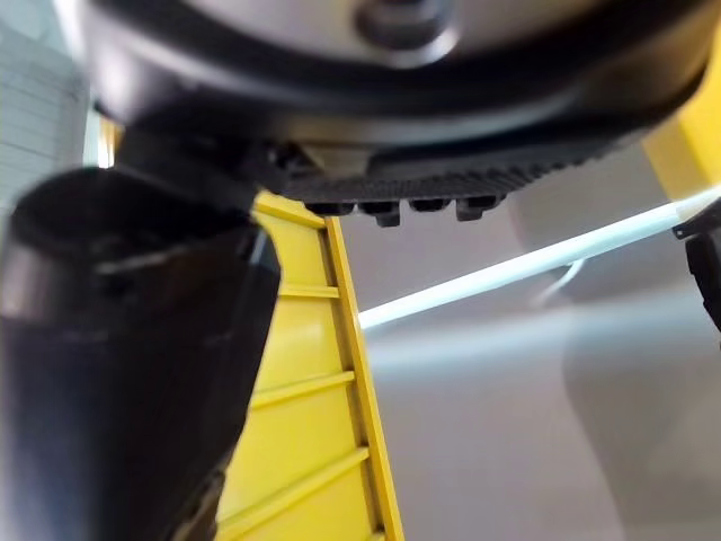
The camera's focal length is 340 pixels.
- For this image, determine the depth of the surface at [651, 35]. (in mm) Answer in a sentence.
- Relative to the camera, the surface at [651, 35] sits at a depth of 42 millimeters.
- What distance separates the surface at [126, 260] from the camera in mm? Answer in a sentence.
- The range from the camera to the surface at [126, 260] is 37 millimeters.
- Between the surface at [578, 431] and the surface at [178, 246], which is further from where the shot was taken? Answer in a sentence.
- Of the surface at [178, 246] and the surface at [578, 431], the more remote from the camera is the surface at [578, 431].
- depth of the surface at [366, 83]
(in mm) Answer in a sentence.
- The camera sees the surface at [366, 83] at a depth of 45 millimeters.
- What is the true 3D distance from the surface at [126, 260] to the surface at [445, 204] in mm? Answer in a sentence.
- The distance of the surface at [126, 260] from the surface at [445, 204] is about 79 millimeters.
- If you measured from the camera, how much farther would the surface at [445, 204] be than the surface at [564, 163] in mm? Answer in a sentence.
- Subtracting the depth of the surface at [564, 163] from that of the surface at [445, 204] gives 34 millimeters.
